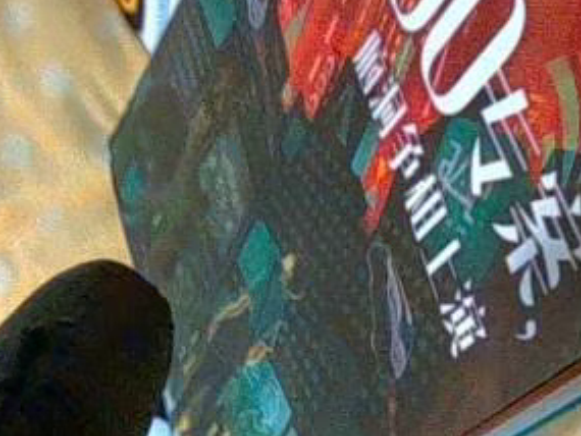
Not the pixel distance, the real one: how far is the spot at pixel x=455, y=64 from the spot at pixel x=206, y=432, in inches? 4.6 inches
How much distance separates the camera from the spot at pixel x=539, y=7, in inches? 4.3 inches
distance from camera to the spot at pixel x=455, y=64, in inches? 4.9 inches
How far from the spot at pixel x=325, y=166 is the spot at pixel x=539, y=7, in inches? 2.3 inches
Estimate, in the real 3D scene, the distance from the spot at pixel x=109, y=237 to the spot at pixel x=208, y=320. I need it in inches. 2.6 inches
